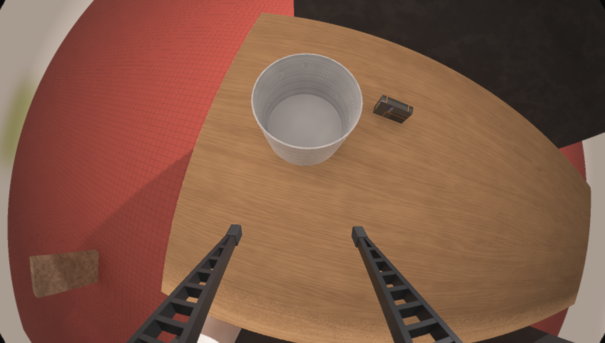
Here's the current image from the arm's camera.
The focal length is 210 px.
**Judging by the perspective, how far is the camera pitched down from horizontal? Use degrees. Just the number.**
80

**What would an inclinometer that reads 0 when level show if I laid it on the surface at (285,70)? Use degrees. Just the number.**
88

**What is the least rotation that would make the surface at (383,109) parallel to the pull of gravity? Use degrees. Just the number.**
0

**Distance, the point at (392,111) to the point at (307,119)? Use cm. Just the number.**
13

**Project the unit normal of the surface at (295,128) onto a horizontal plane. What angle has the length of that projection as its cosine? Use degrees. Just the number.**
90

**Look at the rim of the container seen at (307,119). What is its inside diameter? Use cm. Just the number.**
12

